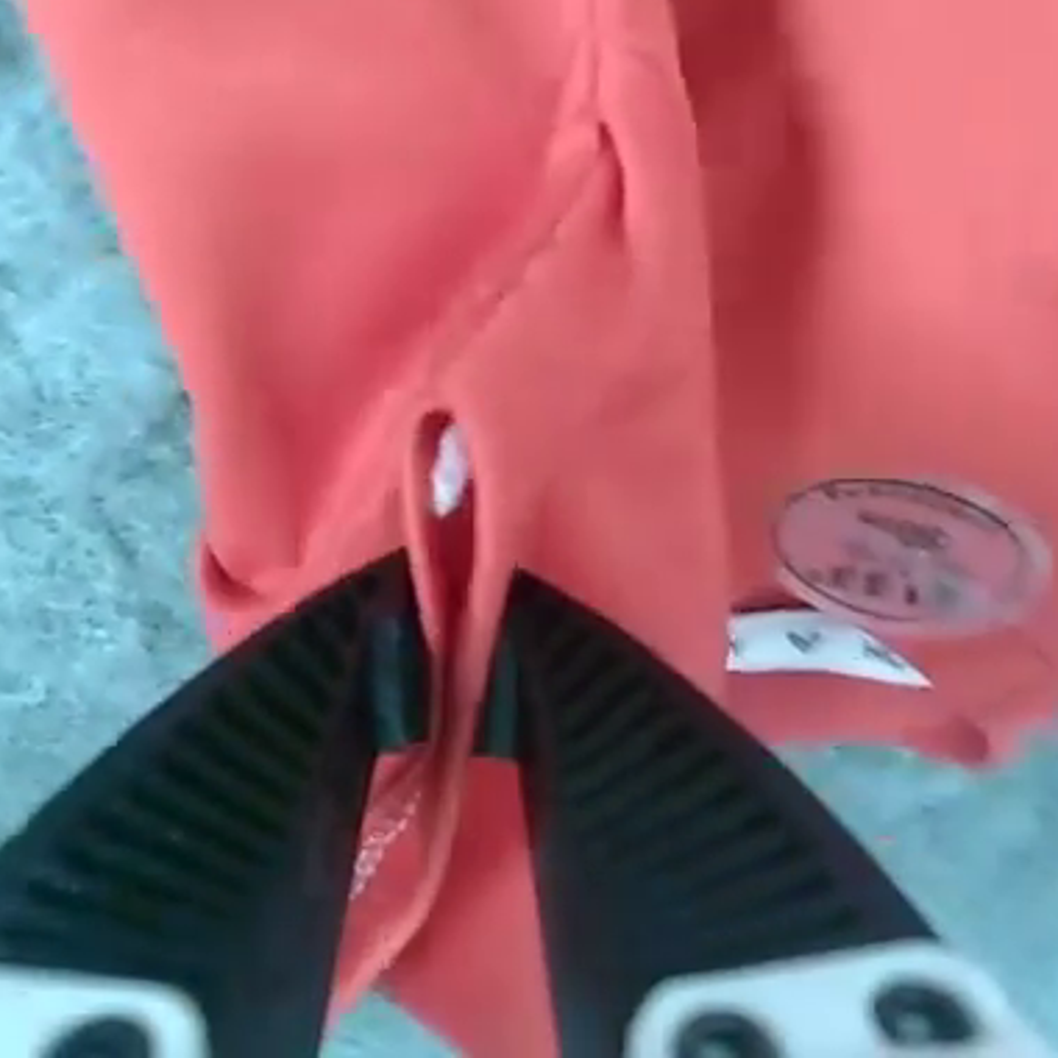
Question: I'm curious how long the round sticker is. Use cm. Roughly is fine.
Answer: 4

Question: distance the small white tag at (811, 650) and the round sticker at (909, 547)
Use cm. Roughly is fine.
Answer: 2

